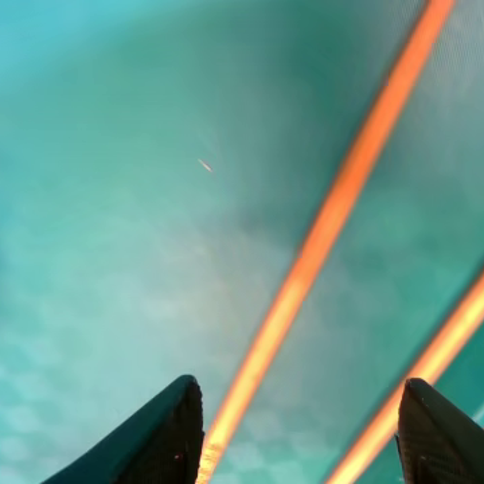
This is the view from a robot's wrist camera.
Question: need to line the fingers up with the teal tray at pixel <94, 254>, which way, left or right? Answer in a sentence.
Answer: Relative to the end effector, the teal tray at pixel <94, 254> falls on the left.

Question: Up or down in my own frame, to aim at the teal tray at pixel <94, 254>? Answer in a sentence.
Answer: Aiming the end effector at the teal tray at pixel <94, 254> requires, in the camera image, a move up.

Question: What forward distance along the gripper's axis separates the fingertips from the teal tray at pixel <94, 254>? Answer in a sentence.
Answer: Ignoring sideways offset, the teal tray at pixel <94, 254> is ahead of the fingertips along the gripper's axis by 5.0 centimetres.

